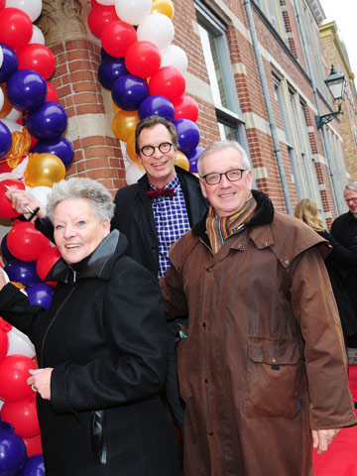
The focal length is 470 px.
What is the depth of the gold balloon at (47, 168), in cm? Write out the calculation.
Edge pixels: (24, 170), (66, 170)
Actual span ≈ 28.2 cm
Apparent span = 66 - 24 = 42 px
Distance from the camera = focal length * actual span / apparent span = 470 * 28.2 / 42 = 315.6 cm
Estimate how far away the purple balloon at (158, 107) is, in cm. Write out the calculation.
Edge pixels: (138, 110), (175, 110)
Actual span ≈ 27.5 cm
Apparent span = 175 - 138 = 37 px
Distance from the camera = focal length * actual span / apparent span = 470 * 27.5 / 37 = 349.3 cm
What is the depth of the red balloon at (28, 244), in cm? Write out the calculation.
Edge pixels: (11, 227), (39, 256)
Actual span ≈ 26.4 cm
Apparent span = sqrt((39 - 11)^2 + (256 - 227)^2) = 40 px
Distance from the camera = focal length * actual span / apparent span = 470 * 26.4 / 40 = 310.2 cm
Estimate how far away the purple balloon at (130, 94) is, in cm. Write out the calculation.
Edge pixels: (111, 92), (148, 92)
Actual span ≈ 28.8 cm
Apparent span = 148 - 111 = 37 px
Distance from the camera = focal length * actual span / apparent span = 470 * 28.8 / 37 = 365.8 cm
